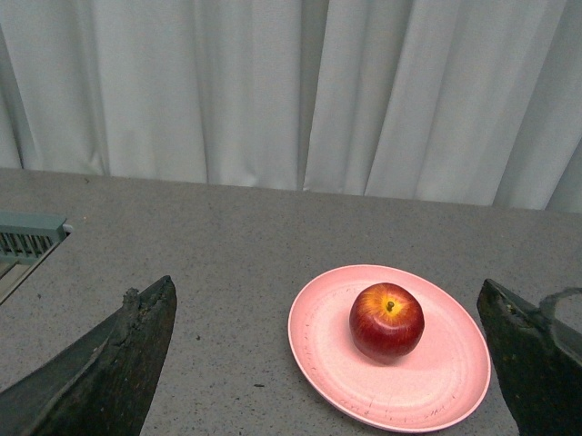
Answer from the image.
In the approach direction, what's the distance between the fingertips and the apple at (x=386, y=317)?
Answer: ~7.8 in
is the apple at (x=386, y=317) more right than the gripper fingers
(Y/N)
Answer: Y
